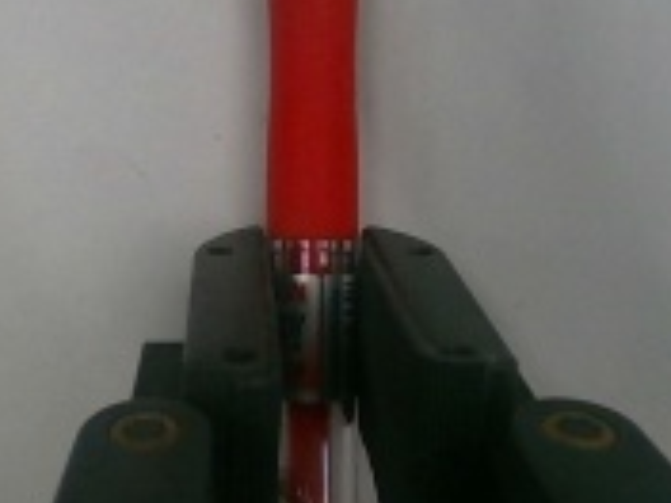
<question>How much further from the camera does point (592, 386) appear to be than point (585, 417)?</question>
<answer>4.8 centimetres</answer>
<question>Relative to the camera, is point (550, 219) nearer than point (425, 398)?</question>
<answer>no</answer>
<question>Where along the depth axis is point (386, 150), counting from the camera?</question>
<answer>11.5 centimetres</answer>
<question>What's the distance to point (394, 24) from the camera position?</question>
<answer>11.5 centimetres</answer>
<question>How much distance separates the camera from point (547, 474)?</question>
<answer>6.4 centimetres</answer>
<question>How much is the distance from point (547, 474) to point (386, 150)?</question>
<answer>6.0 centimetres</answer>
